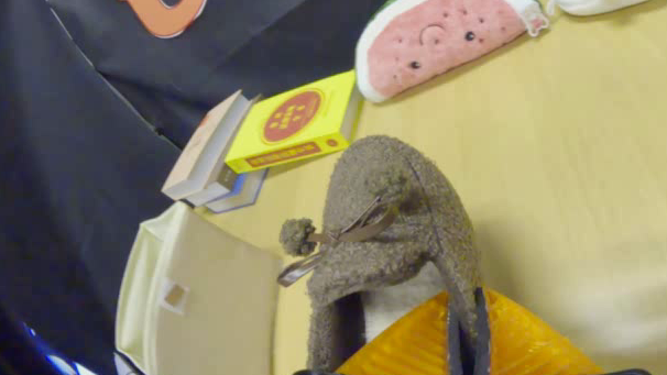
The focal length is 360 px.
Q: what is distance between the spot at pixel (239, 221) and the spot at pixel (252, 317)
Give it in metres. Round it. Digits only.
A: 0.26
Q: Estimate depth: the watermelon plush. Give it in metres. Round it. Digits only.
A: 0.42
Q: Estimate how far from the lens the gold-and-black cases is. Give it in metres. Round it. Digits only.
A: No gold-and-black cases in view.
